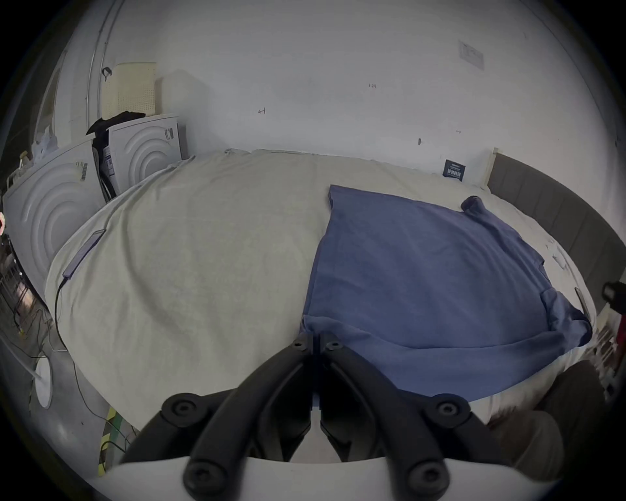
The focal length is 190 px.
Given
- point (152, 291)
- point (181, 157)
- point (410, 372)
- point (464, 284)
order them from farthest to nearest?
point (181, 157) → point (464, 284) → point (152, 291) → point (410, 372)

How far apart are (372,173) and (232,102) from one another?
1023 millimetres

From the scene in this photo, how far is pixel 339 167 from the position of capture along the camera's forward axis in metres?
0.664

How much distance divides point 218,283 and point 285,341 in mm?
109

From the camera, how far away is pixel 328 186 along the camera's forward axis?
46.1 cm

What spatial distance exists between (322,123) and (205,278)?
3.568 feet

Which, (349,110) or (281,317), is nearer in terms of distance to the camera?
(281,317)

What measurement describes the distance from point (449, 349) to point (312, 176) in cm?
52.2

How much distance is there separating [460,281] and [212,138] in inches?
58.69

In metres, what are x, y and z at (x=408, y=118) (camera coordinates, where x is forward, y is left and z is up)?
(0.825, -0.569, 0.791)

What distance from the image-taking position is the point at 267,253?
249 millimetres

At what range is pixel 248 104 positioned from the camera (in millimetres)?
878

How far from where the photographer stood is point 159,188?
450 mm

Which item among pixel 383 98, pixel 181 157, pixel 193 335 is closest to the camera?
pixel 193 335

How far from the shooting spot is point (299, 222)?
313mm

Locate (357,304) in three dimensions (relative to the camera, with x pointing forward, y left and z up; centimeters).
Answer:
(18.9, -4.7, -5.7)

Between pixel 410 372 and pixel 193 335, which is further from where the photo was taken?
pixel 193 335

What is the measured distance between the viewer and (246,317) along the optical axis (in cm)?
17.2

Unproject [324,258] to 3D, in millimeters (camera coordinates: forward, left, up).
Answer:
(244, -15, -10)

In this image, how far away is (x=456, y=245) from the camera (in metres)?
0.284

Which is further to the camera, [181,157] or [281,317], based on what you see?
[181,157]

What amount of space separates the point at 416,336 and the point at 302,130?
3.809ft

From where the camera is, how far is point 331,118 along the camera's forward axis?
35.55 inches
